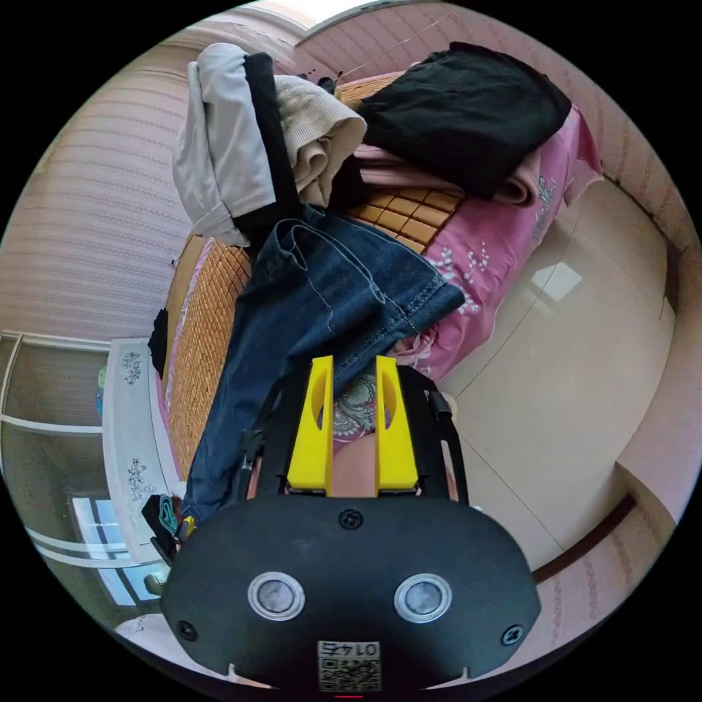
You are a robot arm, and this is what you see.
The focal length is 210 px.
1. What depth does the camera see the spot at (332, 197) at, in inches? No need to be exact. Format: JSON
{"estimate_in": 10}
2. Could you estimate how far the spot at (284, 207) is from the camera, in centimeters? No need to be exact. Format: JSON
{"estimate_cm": 22}
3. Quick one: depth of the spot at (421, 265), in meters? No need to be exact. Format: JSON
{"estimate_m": 0.19}
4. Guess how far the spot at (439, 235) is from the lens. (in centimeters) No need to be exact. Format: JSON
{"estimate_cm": 20}
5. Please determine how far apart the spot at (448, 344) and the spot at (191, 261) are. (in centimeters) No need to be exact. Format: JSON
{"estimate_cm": 144}
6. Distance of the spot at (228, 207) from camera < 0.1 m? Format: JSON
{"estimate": false}
